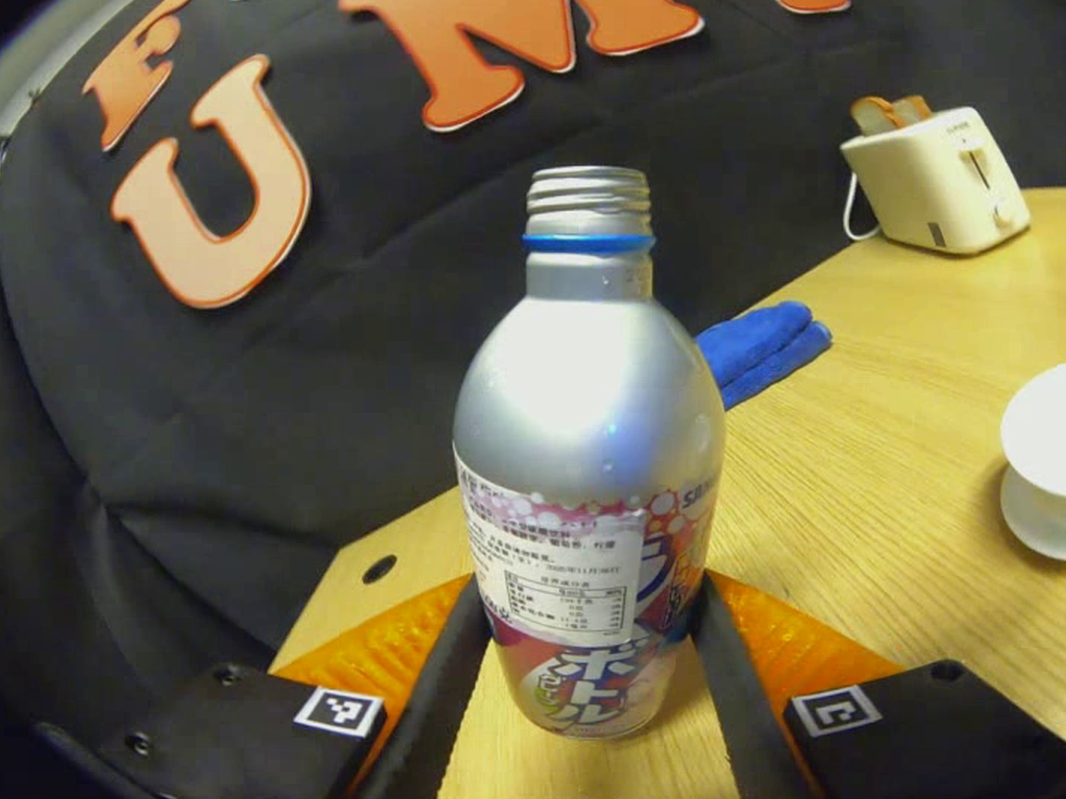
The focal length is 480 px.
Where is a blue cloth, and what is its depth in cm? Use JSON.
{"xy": [767, 341], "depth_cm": 36.3}
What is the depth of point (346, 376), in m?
0.476
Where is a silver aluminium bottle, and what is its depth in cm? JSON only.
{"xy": [588, 424], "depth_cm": 8.2}
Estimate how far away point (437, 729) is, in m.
0.071
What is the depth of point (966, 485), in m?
0.163
